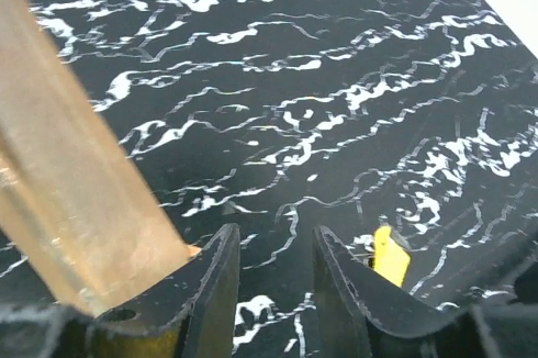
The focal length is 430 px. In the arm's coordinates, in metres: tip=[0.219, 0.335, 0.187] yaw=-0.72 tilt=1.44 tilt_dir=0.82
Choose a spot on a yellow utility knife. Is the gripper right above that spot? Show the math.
Yellow utility knife: at (391, 259)
Going straight down, the gripper lands at: (208, 339)
Offset right in the image ≈ 0.139 m
Offset up in the image ≈ 0.066 m
Image right, in the arm's axes = (cos(yaw), sin(yaw)) = (cos(-0.72), sin(-0.72)) = (0.752, -0.659)
Image up, in the arm's axes = (-sin(yaw), cos(yaw)) = (0.659, 0.752)
Move = offset right * image right + offset up * image up = 0.139 * (0.752, -0.659) + 0.066 * (0.659, 0.752) = (0.148, -0.042) m
Target = tip + move = (0.219, 0.335) + (0.148, -0.042) = (0.367, 0.293) m
Distance to move = sqrt(0.148^2 + (-0.042)^2) = 0.154 m
Lined up (within 0.02 m)? 0.154 >= 0.02, so no
